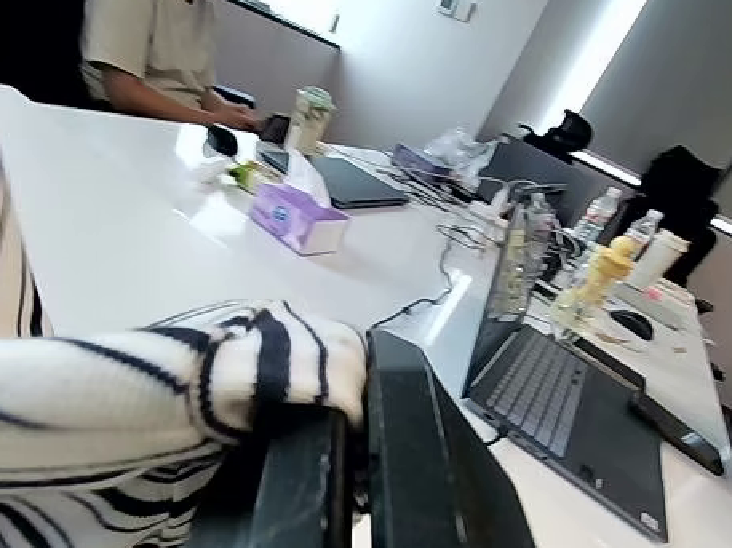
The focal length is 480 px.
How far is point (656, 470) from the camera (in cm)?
65.1
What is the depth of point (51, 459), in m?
0.07
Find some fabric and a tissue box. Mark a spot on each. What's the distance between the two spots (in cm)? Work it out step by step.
Fabric: at (146, 31), depth ≈ 127.1 cm
Tissue box: at (312, 229), depth ≈ 73.0 cm
Offset across the image ≈ 78.7 cm
Depth offset = 127.1 − 73.0 = 54.1 cm
Total distance = √(offset across the image² + depth offset²) = √(78.7² + 54.1²) = 95.5 cm
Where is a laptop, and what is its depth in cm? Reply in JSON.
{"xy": [556, 398], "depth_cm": 68.7}
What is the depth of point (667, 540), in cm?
53.2
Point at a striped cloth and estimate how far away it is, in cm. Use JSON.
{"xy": [35, 470], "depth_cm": 7.3}
